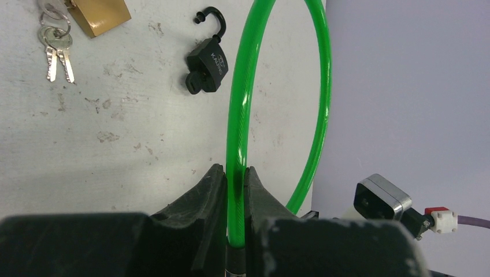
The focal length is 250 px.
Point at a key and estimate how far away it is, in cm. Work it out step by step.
Pixel: (51, 55)
Opposite edges: (45, 26), (52, 81)
Apparent size = sqrt((52 - 45)^2 + (81 - 26)^2) = 55 px
True size ≈ 4.3 cm
Distance = focal length * true size / apparent size = 250 * 4.3 / 55 = 19.5 cm
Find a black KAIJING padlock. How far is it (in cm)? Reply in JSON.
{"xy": [206, 59], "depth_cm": 31.3}
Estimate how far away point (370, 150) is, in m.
0.741
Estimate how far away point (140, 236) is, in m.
0.033
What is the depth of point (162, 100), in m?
0.296
